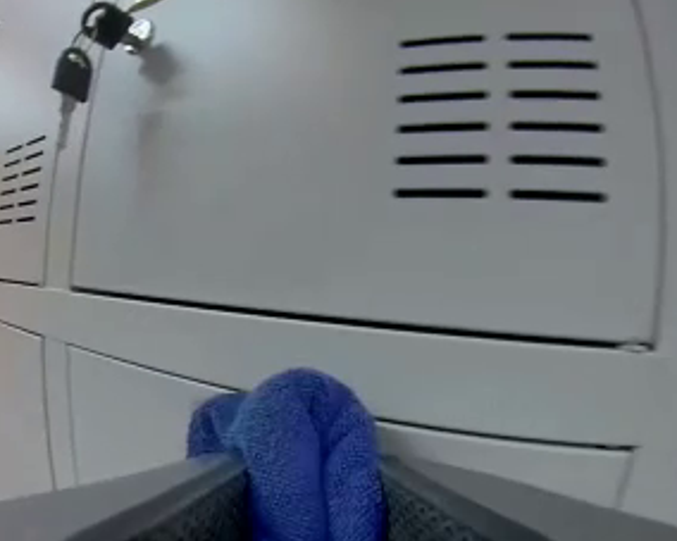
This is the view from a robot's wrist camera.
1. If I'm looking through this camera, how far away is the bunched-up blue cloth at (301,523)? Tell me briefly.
It's 8.5 cm away.
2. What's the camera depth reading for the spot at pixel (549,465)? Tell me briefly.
The camera is 10.1 cm from the spot at pixel (549,465).
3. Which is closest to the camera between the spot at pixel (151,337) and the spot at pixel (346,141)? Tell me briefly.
Going with the spot at pixel (346,141).
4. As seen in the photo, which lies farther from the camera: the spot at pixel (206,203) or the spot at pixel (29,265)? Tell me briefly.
The spot at pixel (29,265) is the farther one.
